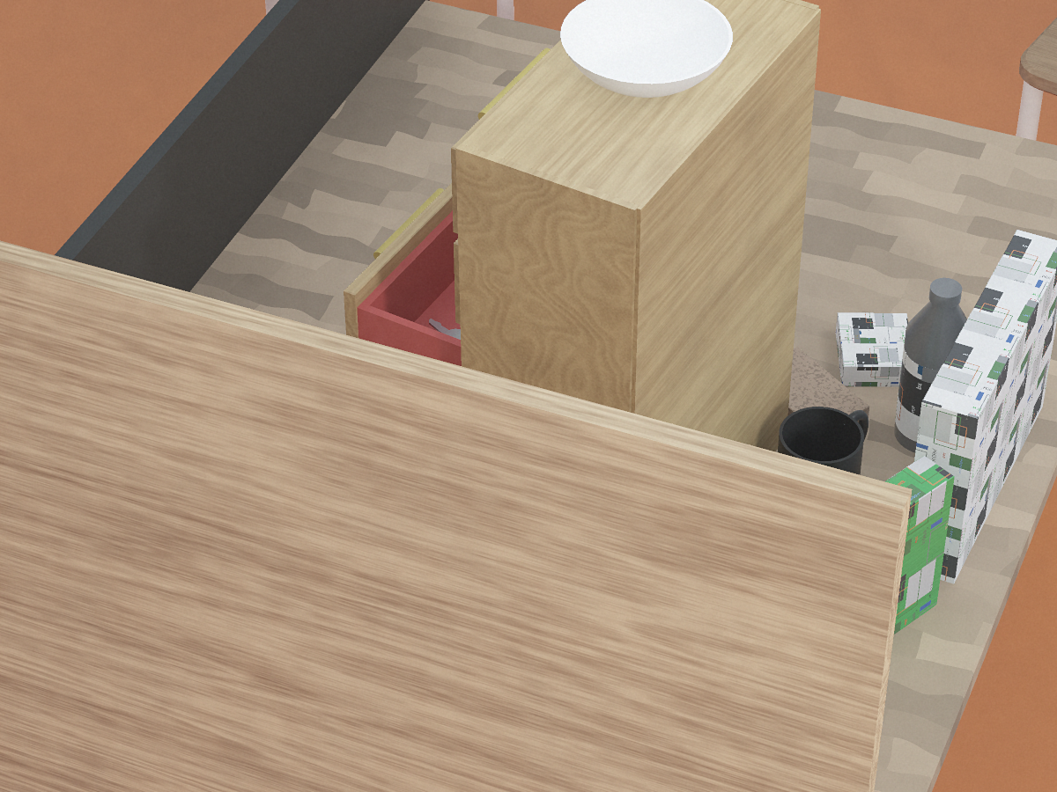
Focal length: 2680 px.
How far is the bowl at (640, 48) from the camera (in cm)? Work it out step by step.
Physical size ≈ 13.6 cm
Opposite edges: (565, 48), (729, 48)
Size in pixels = 729 - 565 = 164 px
Depth = focal length * physical size / size in pixels = 2680 * 13.6 / 164 = 222.2 cm
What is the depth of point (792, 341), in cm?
256.5
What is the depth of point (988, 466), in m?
2.49
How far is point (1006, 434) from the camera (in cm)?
252.8
